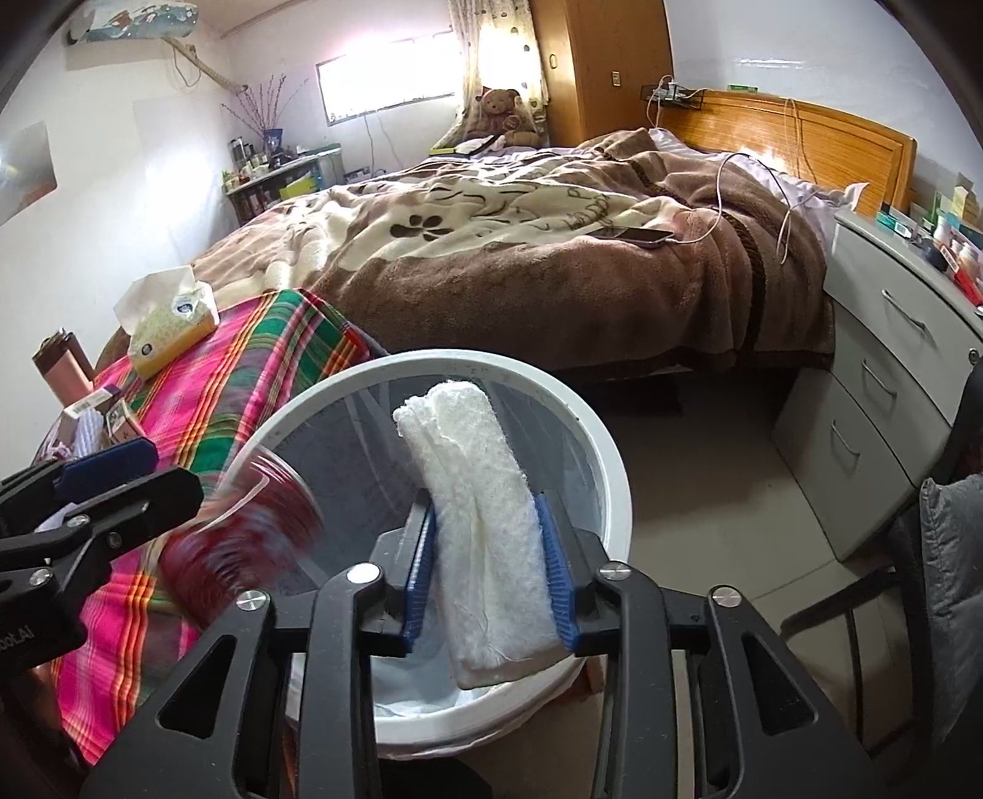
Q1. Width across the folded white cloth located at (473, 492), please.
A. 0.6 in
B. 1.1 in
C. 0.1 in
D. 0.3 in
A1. B

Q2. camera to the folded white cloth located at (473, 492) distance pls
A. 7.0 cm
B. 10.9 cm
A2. B

